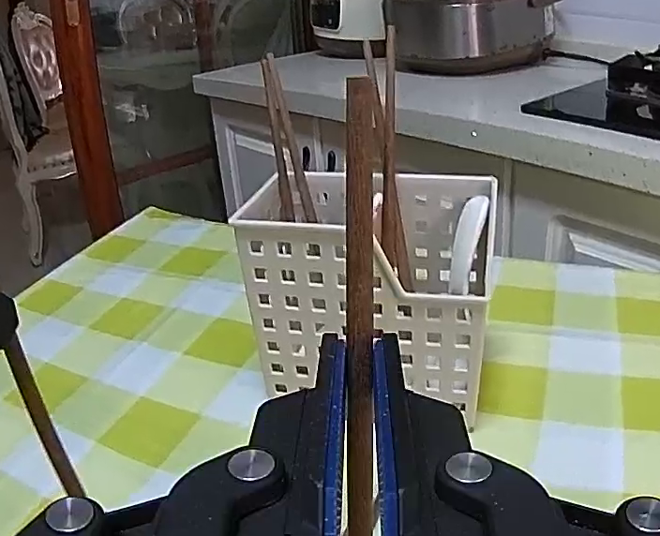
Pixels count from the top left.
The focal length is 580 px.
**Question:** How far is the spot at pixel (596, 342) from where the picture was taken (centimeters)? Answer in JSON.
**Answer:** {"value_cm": 42.9}

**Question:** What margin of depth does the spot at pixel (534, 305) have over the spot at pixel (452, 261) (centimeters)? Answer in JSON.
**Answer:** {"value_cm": 13.1}

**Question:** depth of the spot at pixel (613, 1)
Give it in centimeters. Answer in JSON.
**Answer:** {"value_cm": 99.6}

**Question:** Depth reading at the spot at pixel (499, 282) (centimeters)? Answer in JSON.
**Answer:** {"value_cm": 52.6}

